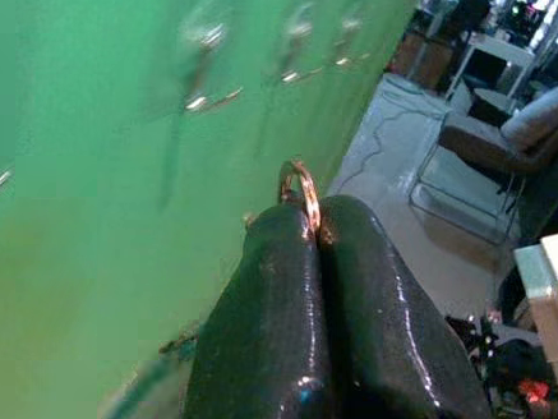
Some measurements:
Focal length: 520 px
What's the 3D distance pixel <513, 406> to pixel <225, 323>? around 21.6cm
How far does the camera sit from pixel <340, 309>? around 7.0cm
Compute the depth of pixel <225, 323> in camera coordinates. around 6.6cm
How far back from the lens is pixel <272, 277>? around 6.9cm
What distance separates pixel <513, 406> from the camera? around 23.6cm
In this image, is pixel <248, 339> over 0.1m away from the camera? no
